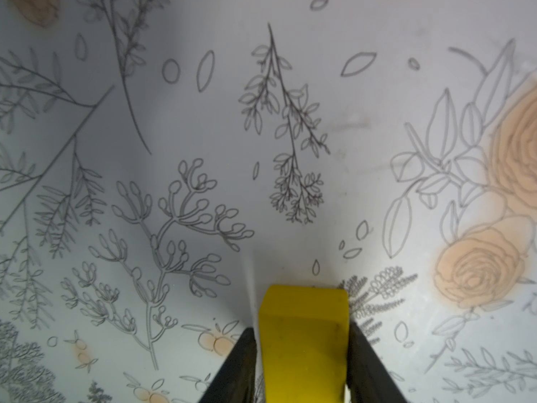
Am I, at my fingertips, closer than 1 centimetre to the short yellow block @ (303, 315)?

nope

